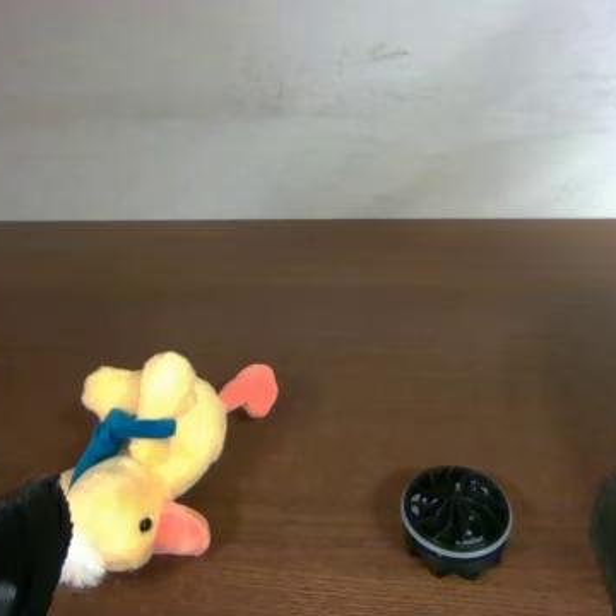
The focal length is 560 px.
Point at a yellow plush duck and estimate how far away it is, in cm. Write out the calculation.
Position in the image: (158, 408)
Edges: (137, 567), (187, 361)
Apparent size = sqrt((187 - 137)**2 + (567 - 361)**2) = 212 px
Actual size ~ 9.9 cm
Depth = focal length * actual size / apparent size = 560 * 9.9 / 212 = 26.2 cm
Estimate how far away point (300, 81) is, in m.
0.560
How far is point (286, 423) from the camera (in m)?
0.355
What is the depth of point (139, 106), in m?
0.595
